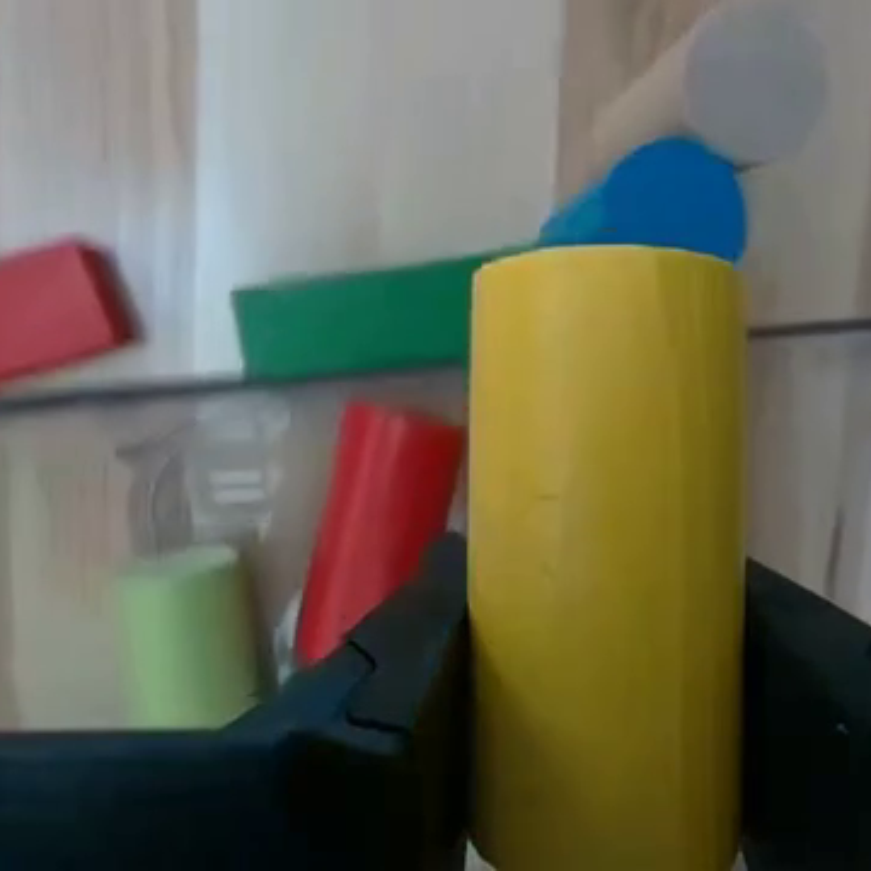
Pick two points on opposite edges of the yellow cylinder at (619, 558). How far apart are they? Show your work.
Actual size ≈ 2.9 cm
Opposite edges: (467, 556), (743, 560)
Apparent size = √((743 − 467)² + (560 − 556)²) = 276 px
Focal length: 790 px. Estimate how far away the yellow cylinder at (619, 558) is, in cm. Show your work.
Depth = focal length × actual size ÷ apparent size = 790 × 2.9 ÷ 276 = 8.3 cm
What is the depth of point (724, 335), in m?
0.080
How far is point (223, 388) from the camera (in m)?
0.190
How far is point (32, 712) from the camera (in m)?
0.191
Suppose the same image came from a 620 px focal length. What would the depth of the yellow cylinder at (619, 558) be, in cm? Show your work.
Depth = focal length × actual size ÷ apparent size = 620 × 2.9 ÷ 276 = 6.5 cm
